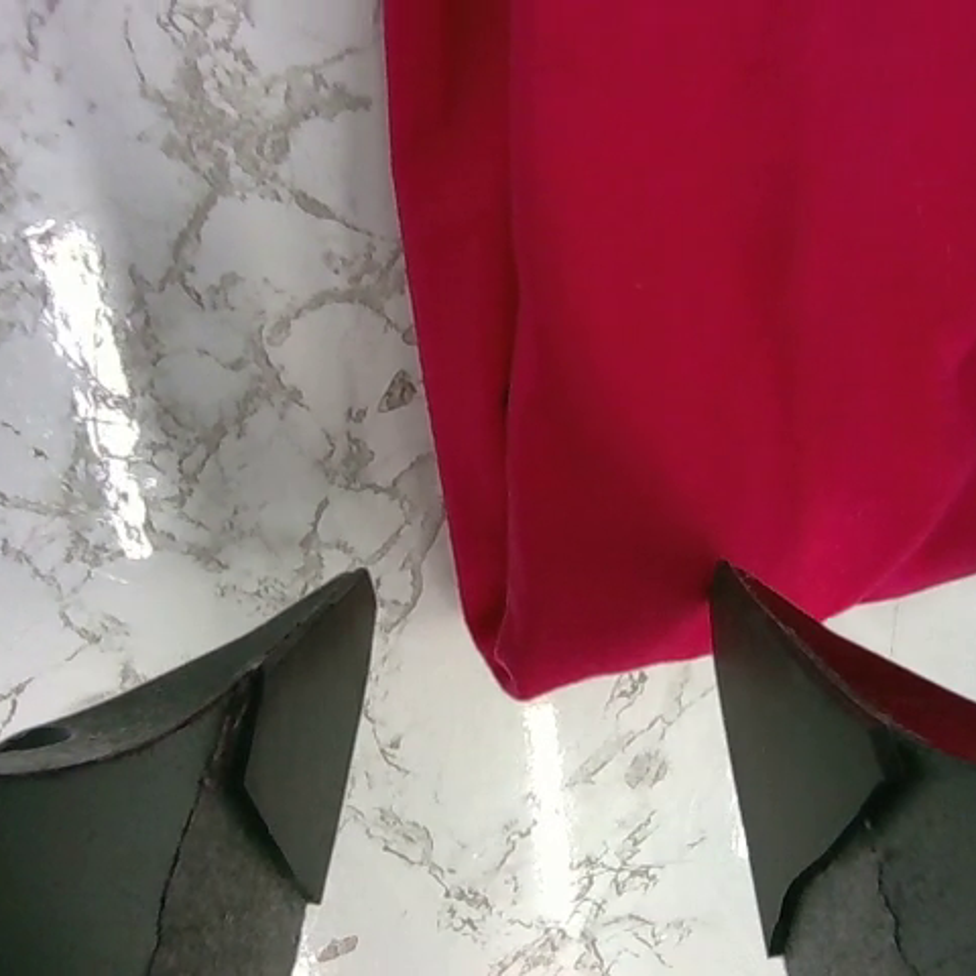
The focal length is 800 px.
Q: Is the red cloth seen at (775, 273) right of the gripper or left of it?
A: right
Q: Advance the TCP 0.7 inches along its approach direction: would it remain short of the red cloth? Yes or no?
A: yes
